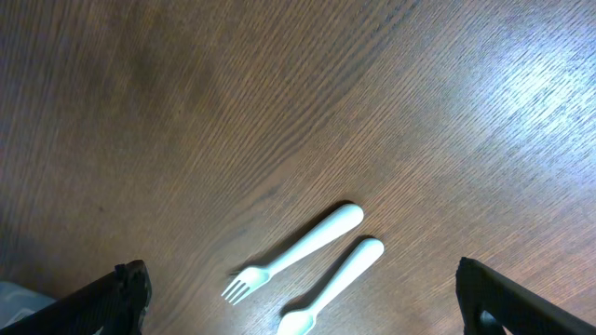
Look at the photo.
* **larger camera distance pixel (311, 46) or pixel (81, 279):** Pixel (81, 279)
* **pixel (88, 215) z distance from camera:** 0.272 m
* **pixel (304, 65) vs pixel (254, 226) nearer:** Pixel (304, 65)
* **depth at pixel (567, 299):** 0.281 m
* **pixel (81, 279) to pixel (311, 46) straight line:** 0.326 m
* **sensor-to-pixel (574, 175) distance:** 0.224 m
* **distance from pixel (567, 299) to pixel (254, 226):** 0.300 m
